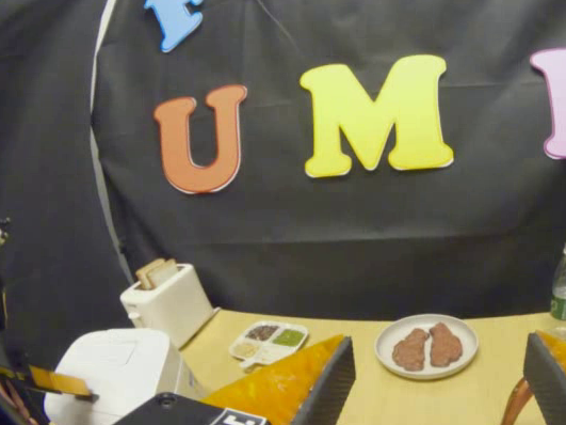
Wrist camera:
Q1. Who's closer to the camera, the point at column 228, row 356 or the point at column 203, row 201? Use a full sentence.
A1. Comparing how far the point at column 228, row 356 and the point at column 203, row 201 are from the camera, the nearer is the point at column 228, row 356.

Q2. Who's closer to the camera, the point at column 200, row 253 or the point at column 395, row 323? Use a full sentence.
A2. Comparing how far the point at column 200, row 253 and the point at column 395, row 323 are from the camera, the nearer is the point at column 395, row 323.

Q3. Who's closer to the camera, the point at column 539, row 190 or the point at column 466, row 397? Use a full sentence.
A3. Comparing how far the point at column 539, row 190 and the point at column 466, row 397 are from the camera, the nearer is the point at column 466, row 397.

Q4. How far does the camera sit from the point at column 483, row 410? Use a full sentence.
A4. The z-distance from the camera to the point at column 483, row 410 is 37.2 cm.

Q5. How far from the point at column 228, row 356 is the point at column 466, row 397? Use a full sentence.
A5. The distance of the point at column 466, row 397 from the point at column 228, row 356 is about 50.1 cm.

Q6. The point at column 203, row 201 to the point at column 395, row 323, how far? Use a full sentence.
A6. The estimated distance from the point at column 395, row 323 to the point at column 203, row 201 is 62.4 cm.

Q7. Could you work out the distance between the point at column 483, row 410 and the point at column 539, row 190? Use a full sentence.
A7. Going straight from the point at column 483, row 410 to the point at column 539, row 190 covers 54.7 cm.

